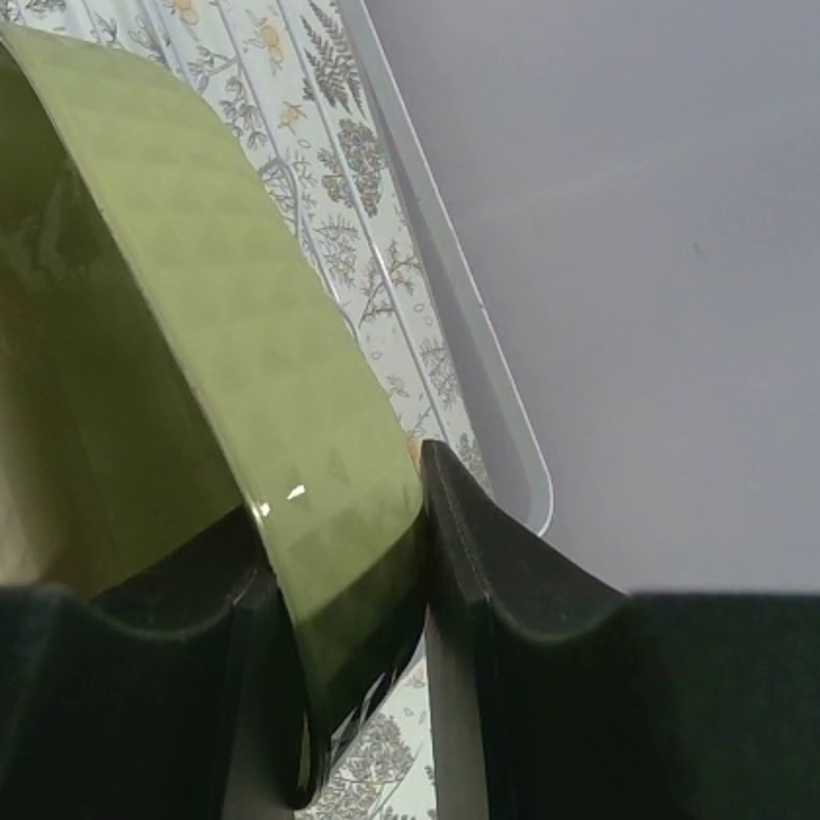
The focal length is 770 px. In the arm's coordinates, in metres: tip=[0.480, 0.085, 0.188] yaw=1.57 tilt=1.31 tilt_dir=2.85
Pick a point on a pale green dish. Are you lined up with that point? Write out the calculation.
Pale green dish: pixel (223, 382)
Spot straight below the gripper: (1, 520)
Offset right in the picture ≈ -0.054 m (as if seen from straight overhead; perspective puts the point's pixel right of the landing spot)
Offset up in the picture ≈ -0.001 m
Picture right, in the arm's axes = (cos(yaw), sin(yaw)) = (cos(1.57), sin(1.57)) = (0.001, 1.000)
Picture up, in the arm's axes = (-sin(yaw), cos(yaw)) = (-1.000, 0.001)
Move = offset right × picture right + offset up × picture up = -0.054 × (0.001, 1.000) + (-0.001) × (-1.000, 0.001) = (0.001, -0.054) m
New position = tip + move = (0.480, 0.085) + (0.001, -0.054) = (0.481, 0.031) m
Distance to move = √(0.001² + (-0.054)²) = 0.054 m
Lined up (within 0.02 m)? 0.054 ≥ 0.02, so no
